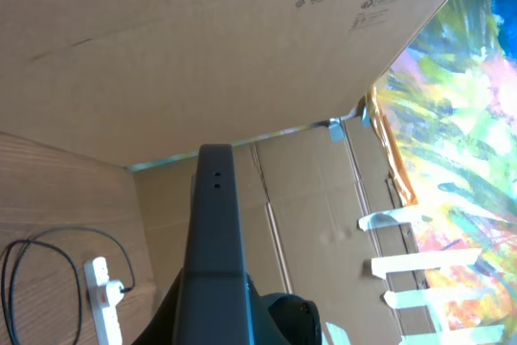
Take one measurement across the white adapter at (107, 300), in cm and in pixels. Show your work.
Real span ≈ 6.3 cm
Edges: (91, 304), (121, 298)
Span in the image = √((121 - 91)² + (304 - 298)²) = 31 px
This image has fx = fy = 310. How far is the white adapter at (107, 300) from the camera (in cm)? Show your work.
Depth = focal length × real span / span in the image = 310 × 6.3 / 31 = 63.0 cm
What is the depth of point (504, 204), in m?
0.95
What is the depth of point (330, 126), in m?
1.04
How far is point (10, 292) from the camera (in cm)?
47.0
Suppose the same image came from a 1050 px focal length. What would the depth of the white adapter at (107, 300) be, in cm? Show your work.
Depth = focal length × real span / span in the image = 1050 × 6.3 / 31 = 213.4 cm
